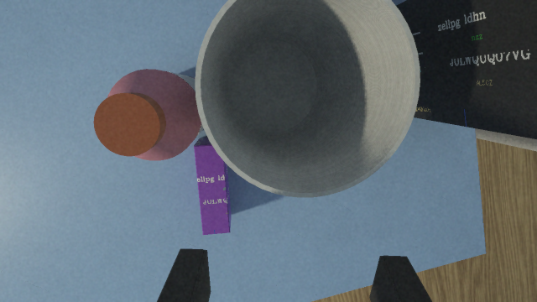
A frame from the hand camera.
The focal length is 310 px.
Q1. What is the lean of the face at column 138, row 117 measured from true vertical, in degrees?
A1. 90 degrees

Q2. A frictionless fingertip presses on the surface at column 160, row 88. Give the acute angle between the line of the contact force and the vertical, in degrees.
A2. 63 degrees

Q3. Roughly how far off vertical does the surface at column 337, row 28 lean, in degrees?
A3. 1 degree

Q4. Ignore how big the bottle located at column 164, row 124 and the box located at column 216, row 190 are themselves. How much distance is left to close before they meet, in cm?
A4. 0.6 cm

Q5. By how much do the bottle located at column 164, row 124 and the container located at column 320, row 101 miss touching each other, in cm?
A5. 0.8 cm

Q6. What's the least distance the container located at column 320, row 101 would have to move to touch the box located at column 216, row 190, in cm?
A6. 1.8 cm

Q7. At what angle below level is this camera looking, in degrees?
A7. 77 degrees

